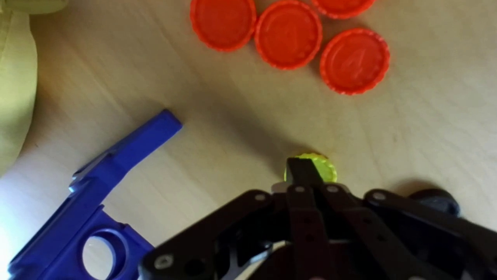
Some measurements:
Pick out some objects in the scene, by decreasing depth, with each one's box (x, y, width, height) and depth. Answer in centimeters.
1. yellow fabric bag: [0, 0, 67, 176], 15.2 cm
2. red bottle cap: [190, 0, 67, 52], 13.6 cm
3. red bottle cap: [320, 28, 70, 67], 13.5 cm
4. red bottle cap: [255, 0, 68, 70], 13.3 cm
5. blue plastic part: [9, 110, 173, 170], 12.8 cm

